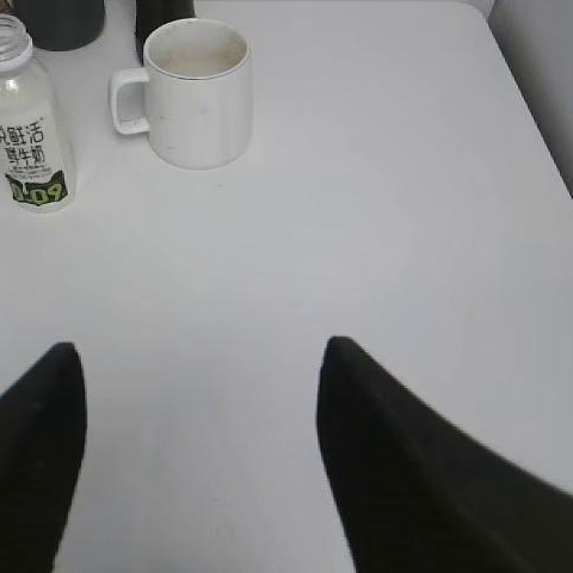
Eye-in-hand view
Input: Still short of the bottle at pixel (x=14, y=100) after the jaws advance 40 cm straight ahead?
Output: no
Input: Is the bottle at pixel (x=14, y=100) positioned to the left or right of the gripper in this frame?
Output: left
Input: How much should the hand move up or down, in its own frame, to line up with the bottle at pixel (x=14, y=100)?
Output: up 1.3 cm
